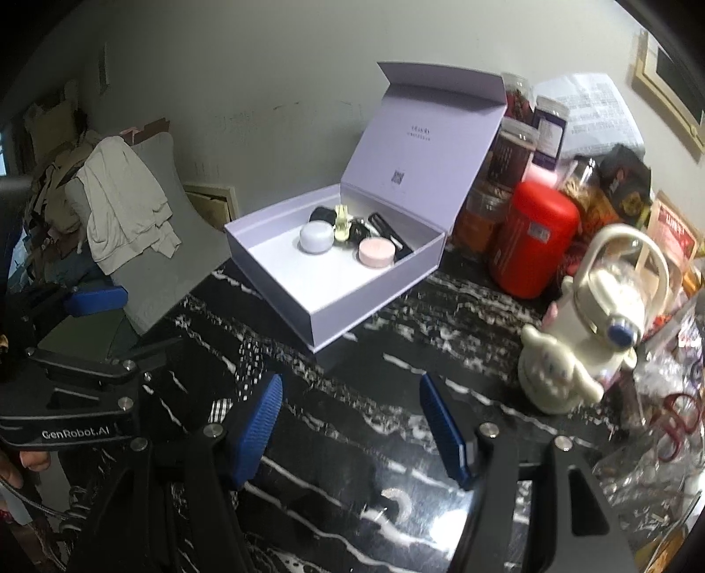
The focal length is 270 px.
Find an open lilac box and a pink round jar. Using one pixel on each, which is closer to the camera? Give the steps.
Open lilac box: at (388, 281), depth ≈ 30.6 cm
Pink round jar: at (375, 252), depth ≈ 36.7 cm
Compare the depths: 30.6 < 36.7
Answer: open lilac box
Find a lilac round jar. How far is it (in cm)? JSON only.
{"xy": [314, 236], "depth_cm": 37.6}
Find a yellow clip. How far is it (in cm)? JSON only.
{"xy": [341, 222], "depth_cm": 39.8}
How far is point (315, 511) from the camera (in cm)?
17.3
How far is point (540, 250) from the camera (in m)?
0.281
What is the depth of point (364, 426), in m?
0.229
